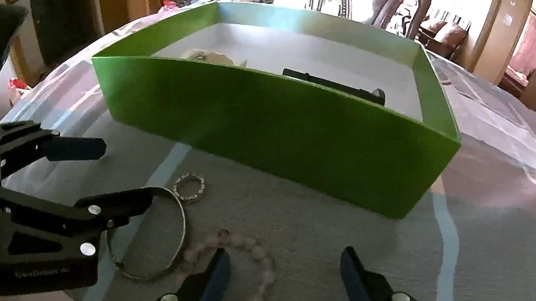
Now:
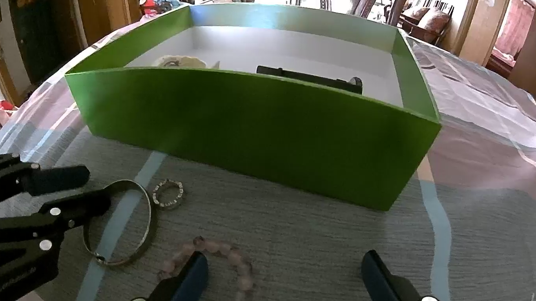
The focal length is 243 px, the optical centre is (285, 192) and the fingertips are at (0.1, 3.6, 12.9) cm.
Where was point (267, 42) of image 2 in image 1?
[291, 45]
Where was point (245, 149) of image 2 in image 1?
[272, 148]
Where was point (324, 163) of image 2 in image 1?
[347, 169]
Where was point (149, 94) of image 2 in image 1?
[176, 85]
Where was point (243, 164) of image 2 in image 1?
[267, 163]
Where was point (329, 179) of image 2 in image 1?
[350, 184]
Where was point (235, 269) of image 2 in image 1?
[257, 263]
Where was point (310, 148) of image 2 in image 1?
[336, 153]
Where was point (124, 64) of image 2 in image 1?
[152, 53]
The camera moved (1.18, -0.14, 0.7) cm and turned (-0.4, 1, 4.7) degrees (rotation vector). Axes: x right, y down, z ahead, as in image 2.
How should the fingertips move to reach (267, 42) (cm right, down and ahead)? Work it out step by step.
Same point in image 1: (291, 45)
Lens distortion: too large to triangulate
Depth ~ 26.3 cm
Right of the camera ~ -2.4 cm
Down from the camera ~ -19.0 cm
From the fingertips = (right, down, depth) - fingertips = (-2.4, -19.0, 26.3) - (0.1, 3.6, 12.9) = (-2.5, -22.6, 13.4) cm
Between the fingers? no
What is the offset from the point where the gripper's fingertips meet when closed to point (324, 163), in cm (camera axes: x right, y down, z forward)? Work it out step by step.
Same point in image 1: (347, 169)
Lens distortion: too large to triangulate
Depth ~ 12.8 cm
Right of the camera = (x - centre x) * depth / focal length = (324 - 285) * 12.8 / 243 = 2.1 cm
Down from the camera = (y - centre y) * depth / focal length = (163 - 192) * 12.8 / 243 = -1.5 cm
From the fingertips = (right, down, depth) - fingertips = (2.1, -1.5, 12.8) - (0.1, 3.6, 12.9) = (2.0, -5.1, -0.1) cm
Between the fingers? no
